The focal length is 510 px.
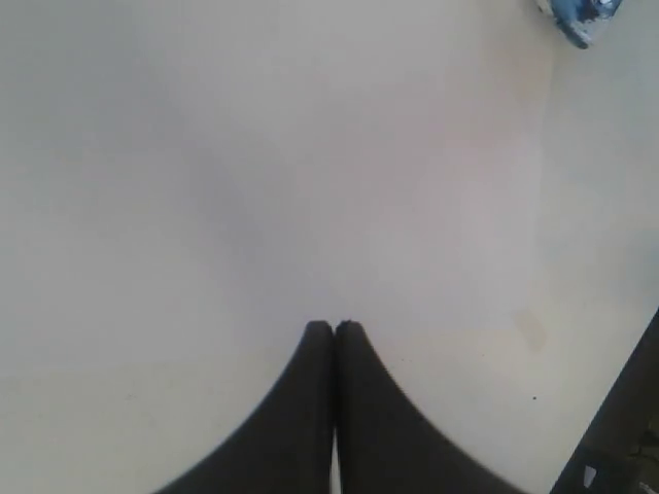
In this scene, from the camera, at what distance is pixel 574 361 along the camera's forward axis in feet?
1.19

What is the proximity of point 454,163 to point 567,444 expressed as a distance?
0.23m

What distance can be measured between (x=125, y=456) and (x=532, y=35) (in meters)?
0.31

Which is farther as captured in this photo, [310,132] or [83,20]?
[310,132]

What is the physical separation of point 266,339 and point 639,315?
0.37 m

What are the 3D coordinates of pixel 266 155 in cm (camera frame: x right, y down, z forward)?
(-2.5, -2.7, 20.2)

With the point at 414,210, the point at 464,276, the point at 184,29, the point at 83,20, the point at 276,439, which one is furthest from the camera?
the point at 464,276

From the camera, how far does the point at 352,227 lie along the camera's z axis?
9.07 inches

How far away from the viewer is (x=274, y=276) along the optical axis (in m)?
0.20

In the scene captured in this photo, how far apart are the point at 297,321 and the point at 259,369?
0.080 feet

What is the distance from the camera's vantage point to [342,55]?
226mm

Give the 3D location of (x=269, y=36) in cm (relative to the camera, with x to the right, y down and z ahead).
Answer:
(-2.3, -7.5, 20.3)

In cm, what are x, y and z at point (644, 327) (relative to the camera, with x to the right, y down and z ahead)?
(27.1, 8.9, 43.8)

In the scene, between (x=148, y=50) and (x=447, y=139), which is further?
(x=447, y=139)

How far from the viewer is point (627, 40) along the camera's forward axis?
15.90 inches

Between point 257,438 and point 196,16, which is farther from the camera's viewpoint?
point 196,16

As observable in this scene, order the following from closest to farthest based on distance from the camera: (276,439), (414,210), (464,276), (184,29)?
(276,439) < (184,29) < (414,210) < (464,276)

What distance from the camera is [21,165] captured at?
151 millimetres

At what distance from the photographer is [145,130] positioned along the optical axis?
17.3 cm

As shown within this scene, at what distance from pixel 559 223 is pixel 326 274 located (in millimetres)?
202

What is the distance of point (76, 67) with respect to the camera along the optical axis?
0.526ft

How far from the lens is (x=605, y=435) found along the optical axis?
0.40 metres

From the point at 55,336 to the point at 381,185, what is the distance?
148mm
